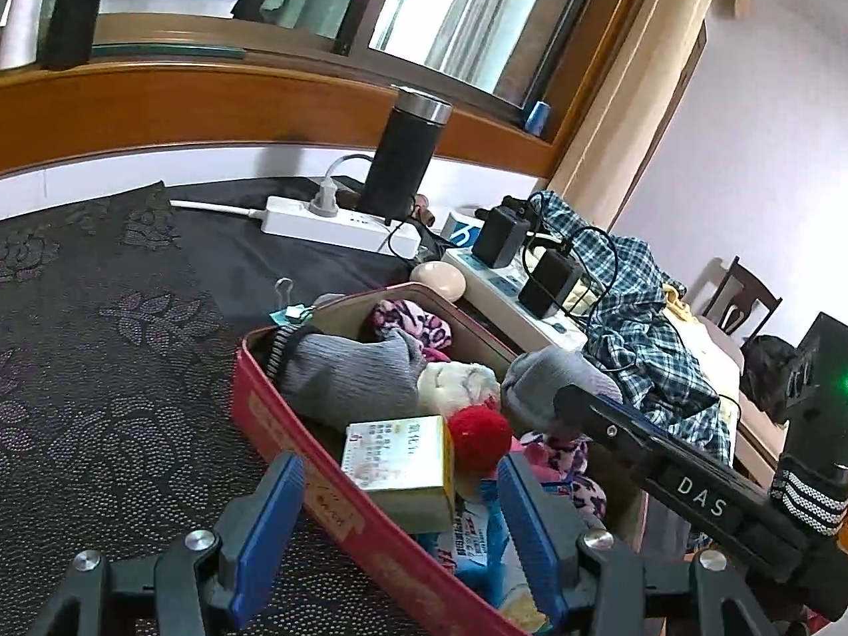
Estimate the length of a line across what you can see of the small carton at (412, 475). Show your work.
True size: about 4.7 cm
Edges: (351, 480), (452, 473)
Size in pixels = sqrt((452 - 351)^2 + (480 - 473)^2) = 101 px
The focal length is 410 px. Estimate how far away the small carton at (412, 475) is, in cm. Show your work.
Distance = focal length * true size / size in pixels = 410 * 4.7 / 101 = 19.1 cm
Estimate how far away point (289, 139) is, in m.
0.533
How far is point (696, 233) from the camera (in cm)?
191.6
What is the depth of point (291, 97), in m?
0.478
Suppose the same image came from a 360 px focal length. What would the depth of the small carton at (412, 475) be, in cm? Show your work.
Distance = focal length * true size / size in pixels = 360 * 4.7 / 101 = 16.8 cm
